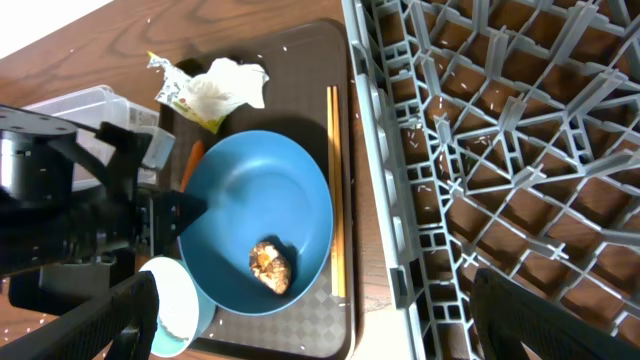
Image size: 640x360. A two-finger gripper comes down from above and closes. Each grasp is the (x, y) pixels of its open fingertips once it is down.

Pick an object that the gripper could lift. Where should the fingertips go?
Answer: [[412, 81], [447, 63]]

